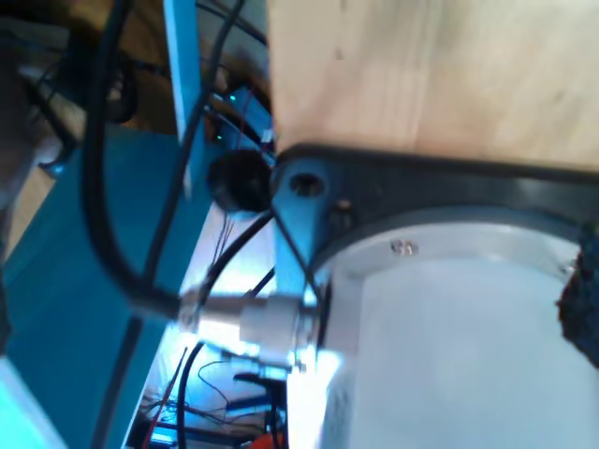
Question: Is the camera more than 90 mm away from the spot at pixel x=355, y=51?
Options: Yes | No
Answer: Yes

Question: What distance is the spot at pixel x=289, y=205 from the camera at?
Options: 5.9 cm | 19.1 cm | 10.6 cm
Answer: 19.1 cm

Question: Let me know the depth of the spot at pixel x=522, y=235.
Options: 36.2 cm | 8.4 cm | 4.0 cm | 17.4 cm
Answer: 17.4 cm

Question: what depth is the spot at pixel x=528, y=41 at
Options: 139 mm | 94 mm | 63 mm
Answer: 139 mm

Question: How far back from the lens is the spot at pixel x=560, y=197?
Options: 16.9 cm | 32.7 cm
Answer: 16.9 cm

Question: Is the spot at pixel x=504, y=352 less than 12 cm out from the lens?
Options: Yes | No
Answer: No

